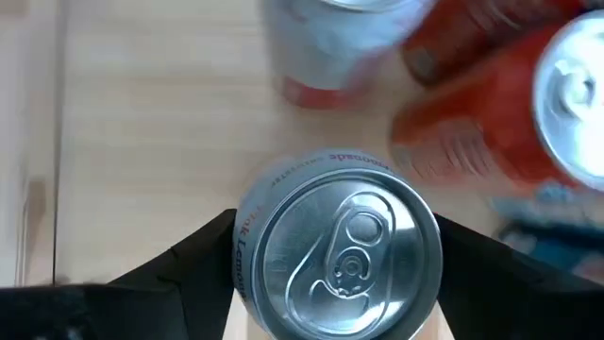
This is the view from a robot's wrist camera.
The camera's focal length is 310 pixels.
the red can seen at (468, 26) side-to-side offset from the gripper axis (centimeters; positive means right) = 6.6
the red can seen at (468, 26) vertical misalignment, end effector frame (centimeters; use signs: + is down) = -6.9
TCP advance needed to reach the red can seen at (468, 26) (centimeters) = 6.4
